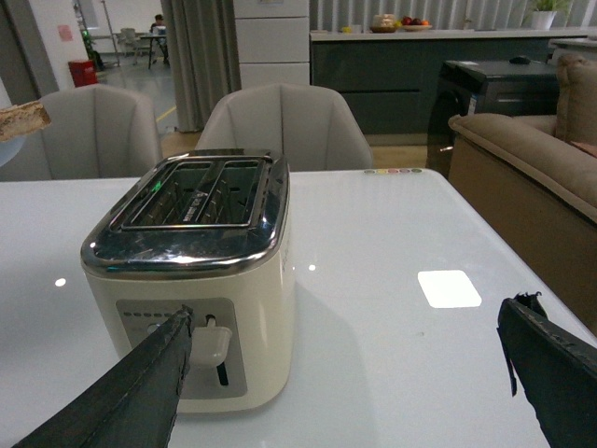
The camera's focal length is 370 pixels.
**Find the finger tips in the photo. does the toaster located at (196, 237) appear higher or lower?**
higher

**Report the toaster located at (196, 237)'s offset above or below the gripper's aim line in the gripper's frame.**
down by 7.1 cm

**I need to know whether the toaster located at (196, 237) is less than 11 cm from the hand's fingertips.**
nope

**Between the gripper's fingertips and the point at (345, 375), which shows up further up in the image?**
the gripper's fingertips

